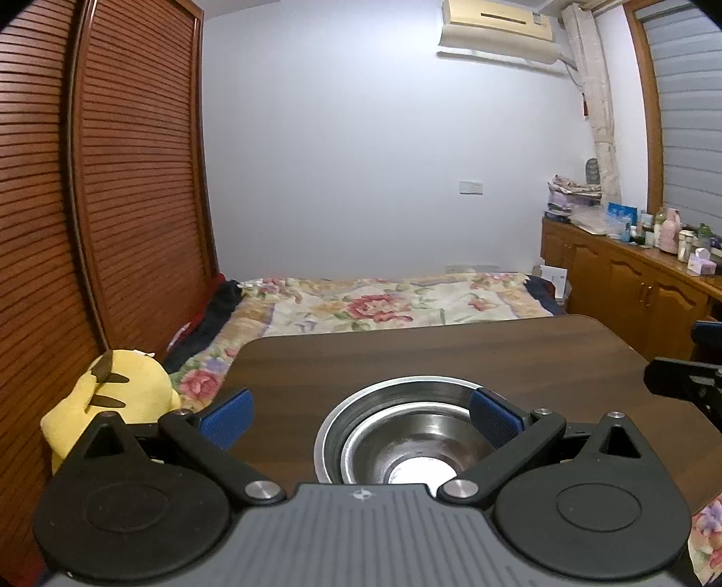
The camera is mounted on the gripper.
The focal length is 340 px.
Is the surface at <232, 465> nearer to the camera than the smaller steel bowl, or the other way round? -> the surface at <232, 465>
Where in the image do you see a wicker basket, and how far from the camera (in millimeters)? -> I can't answer that: there isn't a wicker basket in the photo.
